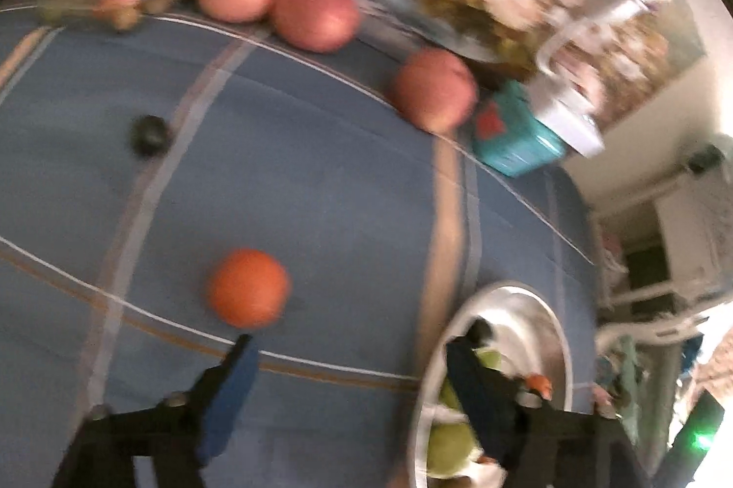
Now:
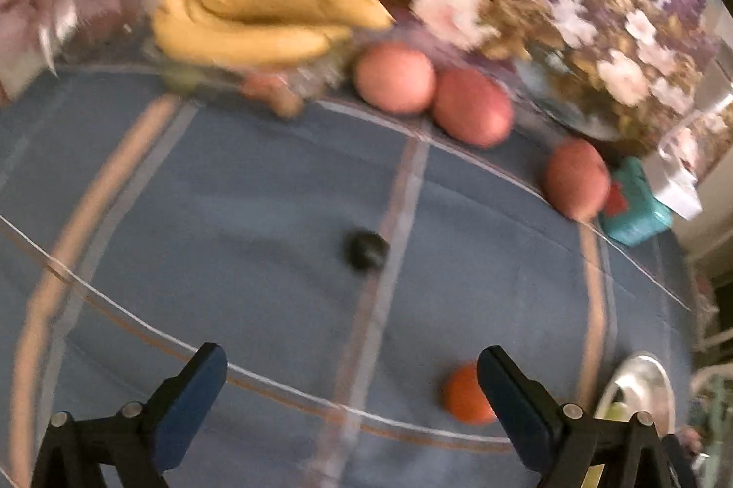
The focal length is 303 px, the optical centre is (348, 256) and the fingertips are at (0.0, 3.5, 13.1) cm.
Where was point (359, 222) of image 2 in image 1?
[152, 111]
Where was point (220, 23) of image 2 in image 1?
out of view
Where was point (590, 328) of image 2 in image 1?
[437, 242]
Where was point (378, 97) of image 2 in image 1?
[212, 6]
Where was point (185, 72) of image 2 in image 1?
[56, 2]
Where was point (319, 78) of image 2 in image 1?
out of view
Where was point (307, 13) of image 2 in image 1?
out of view
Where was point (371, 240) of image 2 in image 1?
[153, 123]
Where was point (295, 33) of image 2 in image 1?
out of view
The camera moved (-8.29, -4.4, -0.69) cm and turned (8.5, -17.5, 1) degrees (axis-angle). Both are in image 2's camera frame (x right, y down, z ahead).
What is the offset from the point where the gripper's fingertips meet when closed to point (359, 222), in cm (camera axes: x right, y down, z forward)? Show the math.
Same point in image 1: (152, 111)
Lens distortion: too large to triangulate
Estimated depth ≈ 20.2 cm
Right of the camera = (x - centre x) × depth / focal length = (359 - 348) × 20.2 / 303 = 0.7 cm
Down from the camera = (y - centre y) × depth / focal length = (222 - 256) × 20.2 / 303 = -2.3 cm
From the fingertips = (right, down, depth) - fingertips = (0.7, -2.3, 20.2) - (0.0, 3.5, 13.1) = (0.7, -5.8, 7.1) cm
Is that point where the fingertips would close? no
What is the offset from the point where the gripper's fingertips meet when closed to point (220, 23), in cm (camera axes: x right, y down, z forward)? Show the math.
Same point in image 1: out of view, so can't triangulate
Estimated depth ≈ 18.4 cm
Right of the camera ≈ -10.9 cm
Down from the camera ≈ -19.9 cm
From the fingertips = (right, down, depth) - fingertips = (-10.9, -19.9, 18.4) - (0.0, 3.5, 13.1) = (-10.9, -23.4, 5.3) cm
Is that point where the fingertips would close? no
